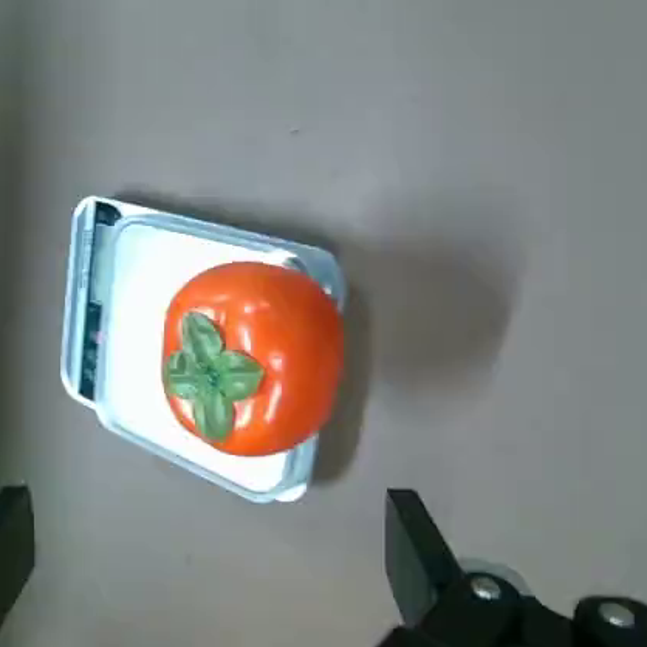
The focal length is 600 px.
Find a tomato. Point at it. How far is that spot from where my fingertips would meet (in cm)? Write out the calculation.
Where the fingertips would meet: pixel (213, 494), depth: about 15.6 cm
Tomato: pixel (253, 344), depth: about 24.1 cm
Forward = object depth - fingertip depth = 24.1 - 15.6 = 8.5 cm
Right of the fingertips: about 1.1 cm
Down from the fingertips: about -3.0 cm
Distance = sqrt(forward^2 + right^2 + down^2) = sqrt(8.5^2 + 1.1^2 + (-3.0)^2) = 9.1 cm
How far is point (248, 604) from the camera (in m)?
0.387
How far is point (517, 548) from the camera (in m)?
0.289
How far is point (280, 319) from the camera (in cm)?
24.3
